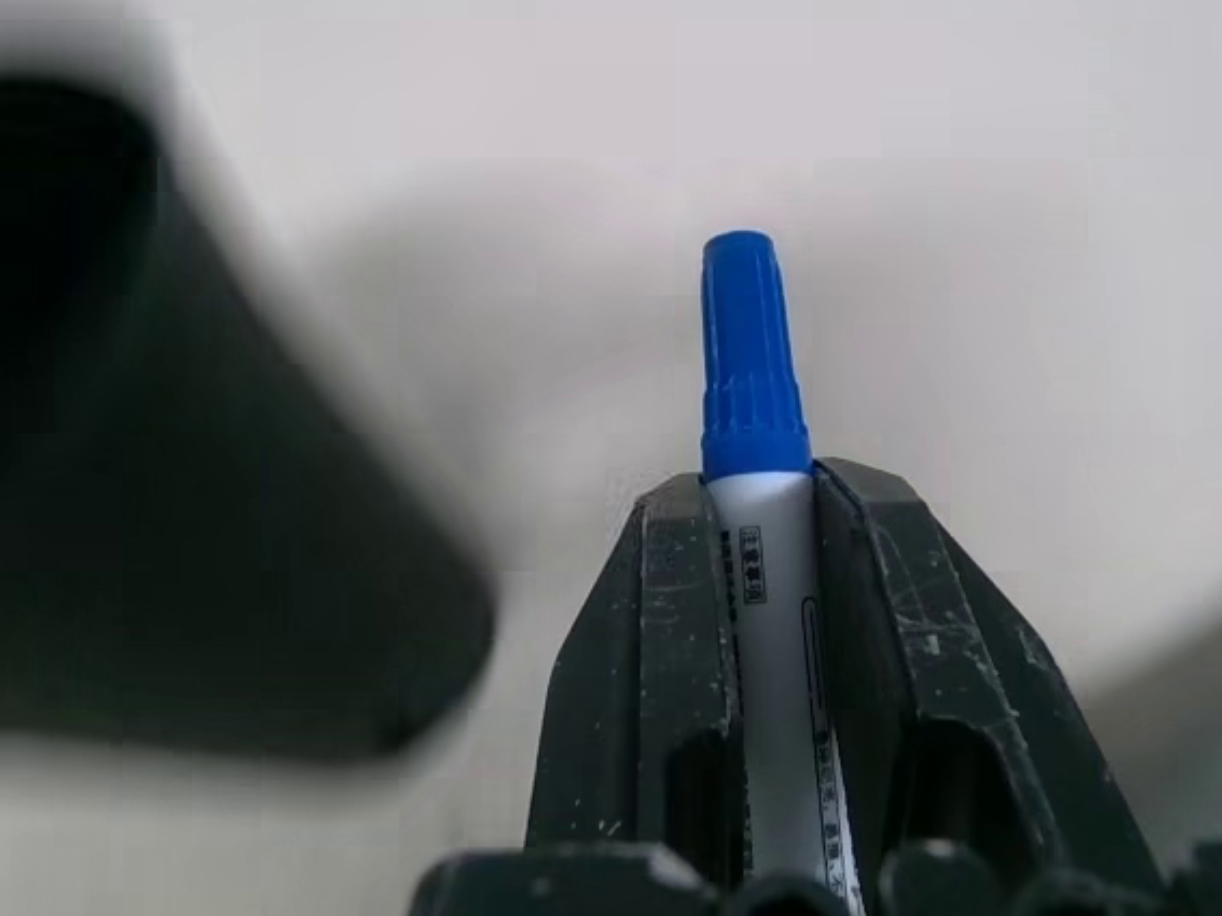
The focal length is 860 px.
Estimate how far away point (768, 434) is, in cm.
9.7
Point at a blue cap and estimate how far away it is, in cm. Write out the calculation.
Location: (751, 356)
Opposite edges: (706, 358), (791, 350)
Span in pixels = sqrt((791 - 706)^2 + (358 - 350)^2) = 85 px
True span ≈ 1.0 cm
Depth = focal length * true span / span in pixels = 860 * 1.0 / 85 = 10.1 cm
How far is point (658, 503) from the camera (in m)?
0.091
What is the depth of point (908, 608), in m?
0.069
